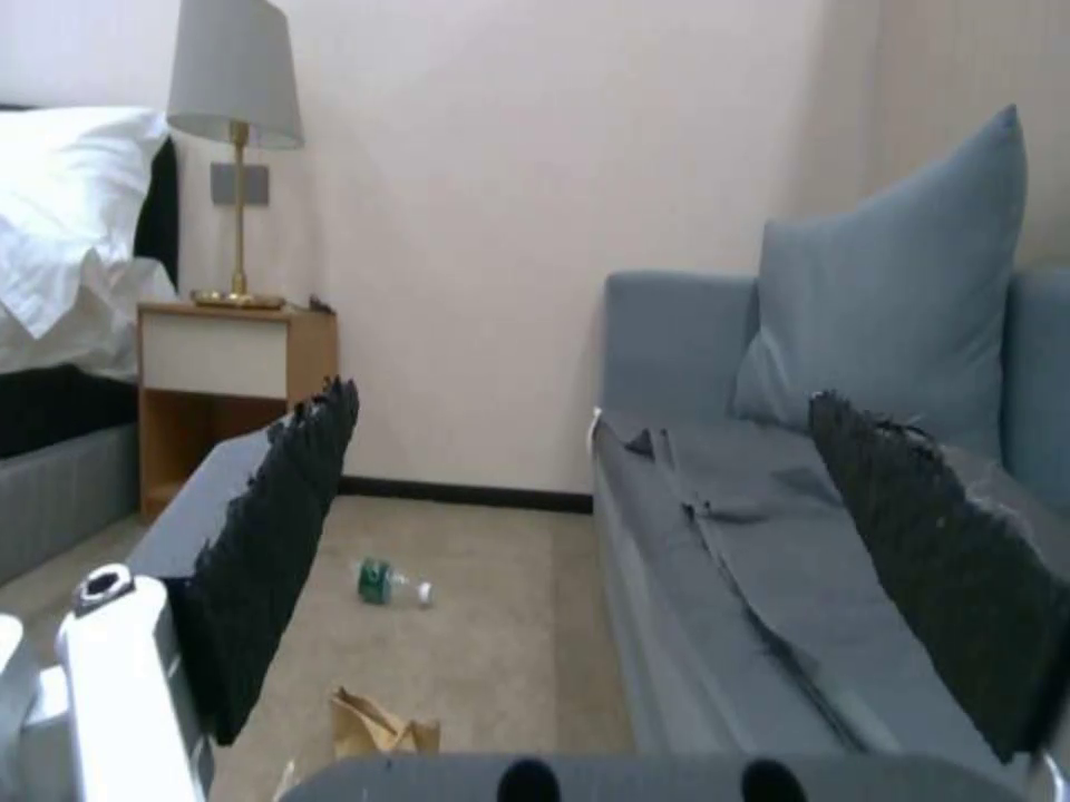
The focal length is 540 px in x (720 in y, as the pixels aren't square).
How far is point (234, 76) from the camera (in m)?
1.34
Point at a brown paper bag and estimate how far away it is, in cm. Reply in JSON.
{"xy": [366, 731], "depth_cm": 74.1}
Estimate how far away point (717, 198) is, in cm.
166.3
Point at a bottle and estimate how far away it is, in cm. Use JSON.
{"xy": [380, 583], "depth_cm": 115.4}
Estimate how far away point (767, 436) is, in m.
1.10
